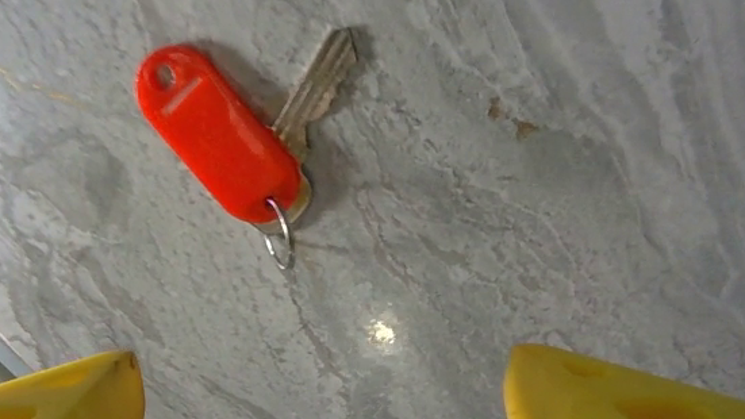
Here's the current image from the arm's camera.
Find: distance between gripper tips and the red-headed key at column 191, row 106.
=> 6.7 centimetres
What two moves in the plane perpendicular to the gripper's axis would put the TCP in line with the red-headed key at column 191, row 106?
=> 3.0 centimetres to the left, 3.4 centimetres up
